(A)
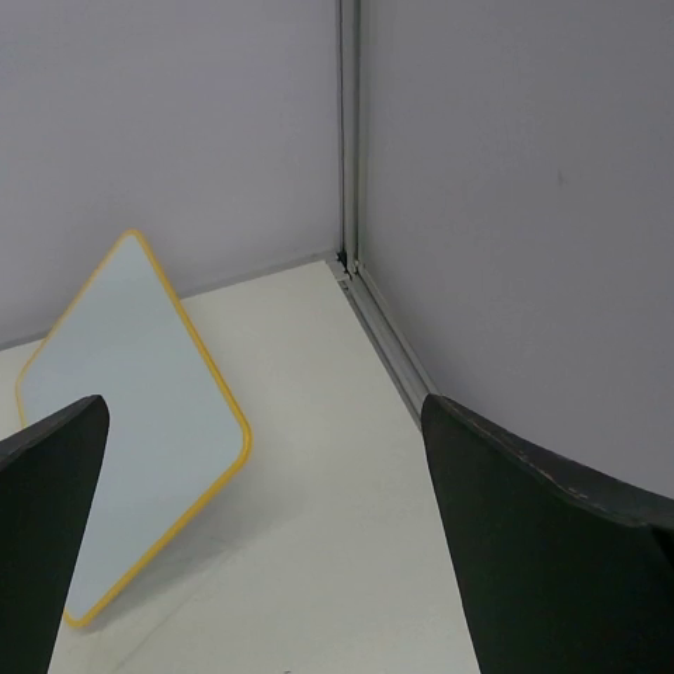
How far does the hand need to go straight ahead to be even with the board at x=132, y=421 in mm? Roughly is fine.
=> 203
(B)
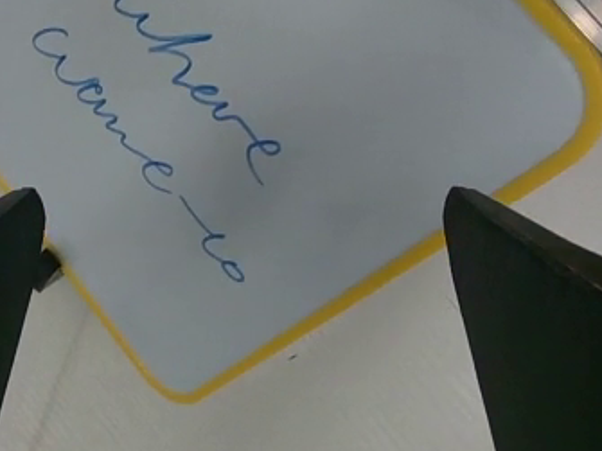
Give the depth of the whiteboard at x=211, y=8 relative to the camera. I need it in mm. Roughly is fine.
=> 258
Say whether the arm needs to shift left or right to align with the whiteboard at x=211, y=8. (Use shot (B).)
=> left
